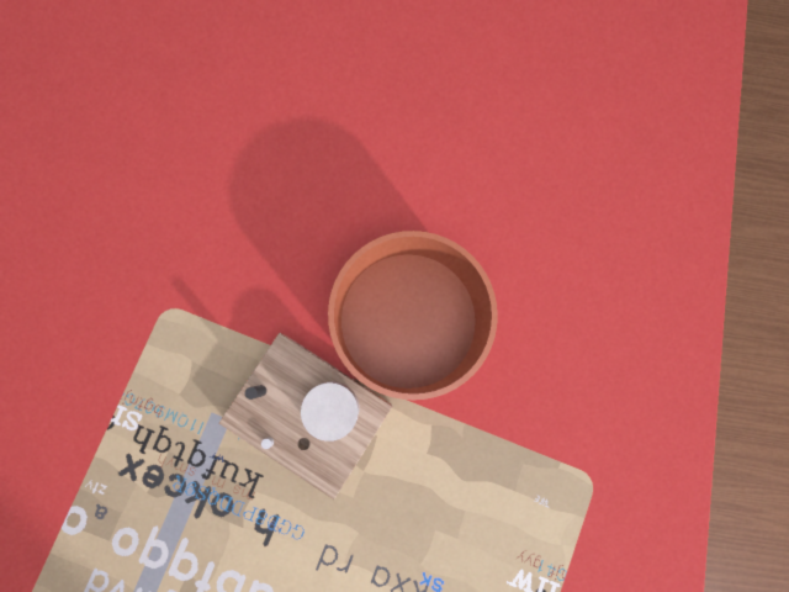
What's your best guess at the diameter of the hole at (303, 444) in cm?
~1.0cm.
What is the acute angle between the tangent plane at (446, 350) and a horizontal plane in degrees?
~0 degrees.
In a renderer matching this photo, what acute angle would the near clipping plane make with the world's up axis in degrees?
~82 degrees.
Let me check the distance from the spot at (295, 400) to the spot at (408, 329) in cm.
~11.1cm.
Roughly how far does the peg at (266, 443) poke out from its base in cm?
~1.0cm.
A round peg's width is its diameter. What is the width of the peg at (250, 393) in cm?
~0.9cm.
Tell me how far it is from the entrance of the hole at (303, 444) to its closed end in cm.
~1.8cm.
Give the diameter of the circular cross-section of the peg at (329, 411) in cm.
~4.3cm.
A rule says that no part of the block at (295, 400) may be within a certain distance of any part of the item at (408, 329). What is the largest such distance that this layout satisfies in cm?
~0.5cm.
